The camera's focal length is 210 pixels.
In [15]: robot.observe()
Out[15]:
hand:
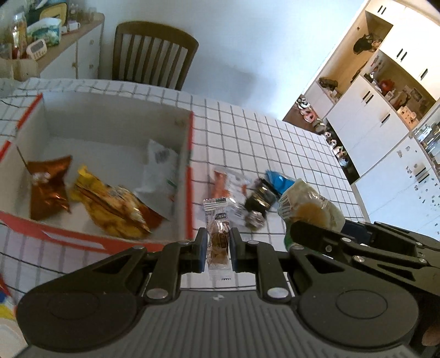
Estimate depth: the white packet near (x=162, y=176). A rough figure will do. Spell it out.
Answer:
thirty centimetres
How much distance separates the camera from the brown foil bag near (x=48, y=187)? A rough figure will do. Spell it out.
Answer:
twenty-one centimetres
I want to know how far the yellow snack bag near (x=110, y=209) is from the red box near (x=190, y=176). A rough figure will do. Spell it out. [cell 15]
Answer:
ten centimetres
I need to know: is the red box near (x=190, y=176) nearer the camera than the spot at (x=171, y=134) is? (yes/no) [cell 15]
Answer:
yes
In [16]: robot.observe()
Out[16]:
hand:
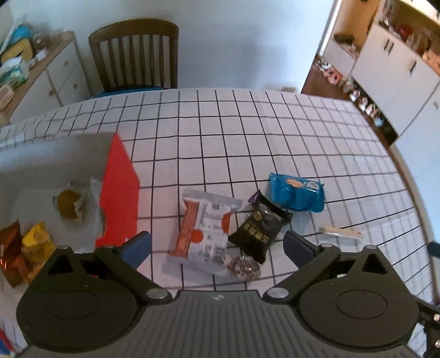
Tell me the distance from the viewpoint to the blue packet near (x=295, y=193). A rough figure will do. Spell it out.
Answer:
twenty-six centimetres
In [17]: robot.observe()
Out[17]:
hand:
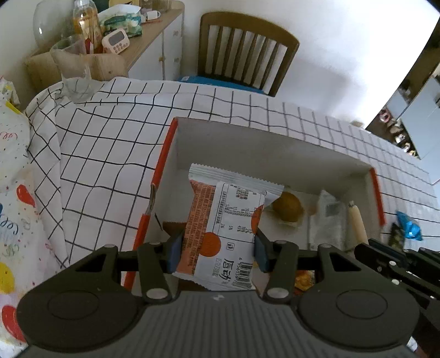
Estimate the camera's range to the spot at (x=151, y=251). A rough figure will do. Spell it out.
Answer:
nine centimetres
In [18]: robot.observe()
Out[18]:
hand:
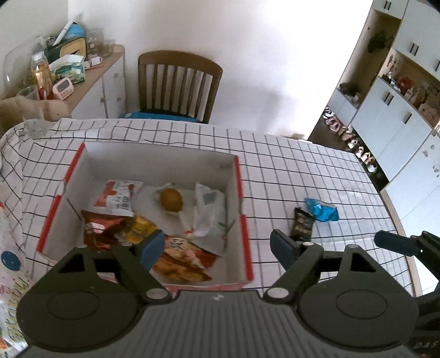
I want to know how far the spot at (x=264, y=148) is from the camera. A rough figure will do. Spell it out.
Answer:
fifty-four centimetres
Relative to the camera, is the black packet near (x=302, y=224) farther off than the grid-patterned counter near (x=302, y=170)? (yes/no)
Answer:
no
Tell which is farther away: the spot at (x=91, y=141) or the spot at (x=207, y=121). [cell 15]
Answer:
the spot at (x=207, y=121)
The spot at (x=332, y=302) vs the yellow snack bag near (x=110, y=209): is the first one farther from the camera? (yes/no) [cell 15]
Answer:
no
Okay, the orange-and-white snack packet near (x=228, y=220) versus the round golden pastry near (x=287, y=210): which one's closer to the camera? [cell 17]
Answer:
the orange-and-white snack packet
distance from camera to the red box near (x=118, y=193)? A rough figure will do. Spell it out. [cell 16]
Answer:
nineteen centimetres
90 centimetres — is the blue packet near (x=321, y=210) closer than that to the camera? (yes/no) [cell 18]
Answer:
yes
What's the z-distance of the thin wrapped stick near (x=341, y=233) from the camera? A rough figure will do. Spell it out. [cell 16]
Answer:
twenty-six centimetres
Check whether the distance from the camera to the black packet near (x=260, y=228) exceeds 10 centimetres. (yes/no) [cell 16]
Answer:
yes
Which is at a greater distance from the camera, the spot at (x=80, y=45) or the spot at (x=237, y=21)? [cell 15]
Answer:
the spot at (x=237, y=21)
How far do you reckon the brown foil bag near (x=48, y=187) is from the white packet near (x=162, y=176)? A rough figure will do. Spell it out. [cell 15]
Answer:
eighteen centimetres
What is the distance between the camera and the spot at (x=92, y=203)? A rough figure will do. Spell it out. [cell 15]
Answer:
twenty-one centimetres
